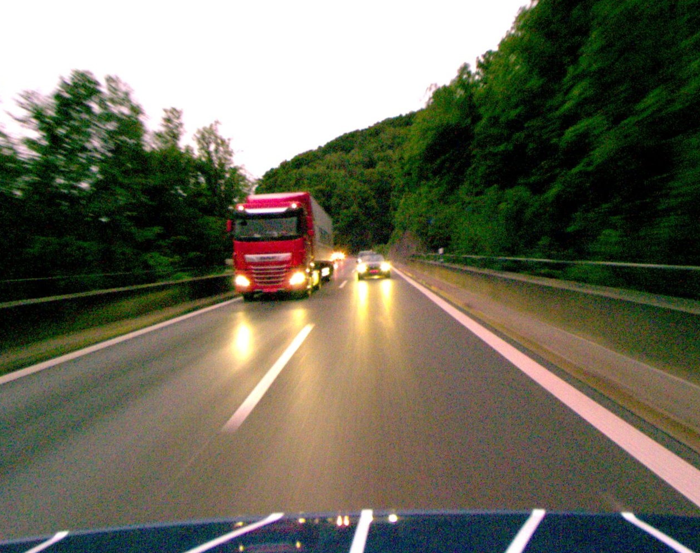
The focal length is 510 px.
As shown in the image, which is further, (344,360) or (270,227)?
(270,227)

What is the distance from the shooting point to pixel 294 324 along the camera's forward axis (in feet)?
40.2

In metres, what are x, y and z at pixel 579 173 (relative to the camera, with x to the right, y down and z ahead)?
(13.41, -5.96, 28.83)

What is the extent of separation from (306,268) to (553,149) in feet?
85.7

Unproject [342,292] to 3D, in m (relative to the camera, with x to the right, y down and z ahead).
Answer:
(-0.23, 0.65, 20.56)

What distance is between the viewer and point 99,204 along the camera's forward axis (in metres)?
38.9

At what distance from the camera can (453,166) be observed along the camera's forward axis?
48312 millimetres

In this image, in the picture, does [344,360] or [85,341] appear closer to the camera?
[344,360]

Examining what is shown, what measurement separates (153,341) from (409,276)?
19.4 meters

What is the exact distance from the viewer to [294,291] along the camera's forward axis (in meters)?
17.5

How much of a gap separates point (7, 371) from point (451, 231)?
36.3 metres

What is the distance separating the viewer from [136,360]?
8.74 meters

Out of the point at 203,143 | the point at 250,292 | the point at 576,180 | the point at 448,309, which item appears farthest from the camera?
the point at 203,143

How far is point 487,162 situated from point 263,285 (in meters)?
31.9

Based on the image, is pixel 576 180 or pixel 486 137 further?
pixel 486 137

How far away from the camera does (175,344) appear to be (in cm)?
1009

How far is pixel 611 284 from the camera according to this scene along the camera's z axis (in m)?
15.2

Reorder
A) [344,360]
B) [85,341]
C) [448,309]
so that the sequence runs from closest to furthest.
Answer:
1. [344,360]
2. [85,341]
3. [448,309]

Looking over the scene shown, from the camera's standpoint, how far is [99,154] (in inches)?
1735

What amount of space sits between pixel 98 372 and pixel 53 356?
1.36 meters

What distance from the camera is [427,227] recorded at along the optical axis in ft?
148

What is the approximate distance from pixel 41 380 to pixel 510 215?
2525 cm

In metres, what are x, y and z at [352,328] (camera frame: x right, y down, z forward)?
(0.10, 1.13, 11.08)
